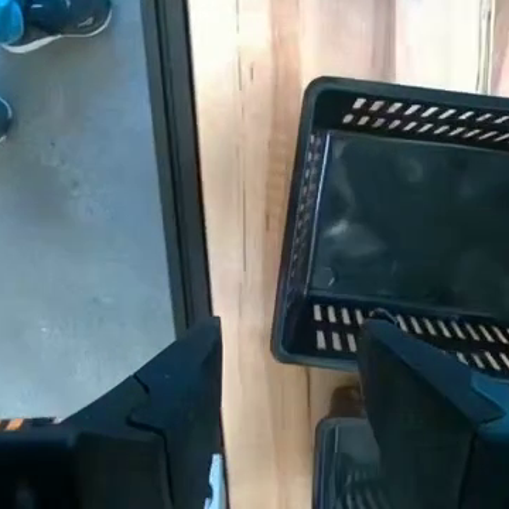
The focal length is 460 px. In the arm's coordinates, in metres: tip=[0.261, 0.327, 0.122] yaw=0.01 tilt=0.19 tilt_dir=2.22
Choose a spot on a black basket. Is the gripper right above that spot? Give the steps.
Black basket: pixel (488, 224)
Where the gripper would land: (298, 264)
Error right in the picture ~ 0.091 m
Error up in the picture ~ 0.011 m
Picture right, in the arm's axes = (cos(yaw), sin(yaw)) = (cos(0.01), sin(0.01)) = (1.000, 0.010)
Picture up, in the arm's axes = (-sin(yaw), cos(yaw)) = (-0.010, 1.000)
Move = error right * picture right + error up * picture up = 0.091 * (1.000, 0.010) + 0.011 * (-0.010, 1.000) = (0.091, 0.012) m
Goal = tip + move = (0.261, 0.327) + (0.091, 0.012) = (0.352, 0.339) m
Length of the move = sqrt(0.091**2 + 0.012**2) = 0.092 m
Lined up (within 0.02 m)? 0.092 >= 0.02, so no
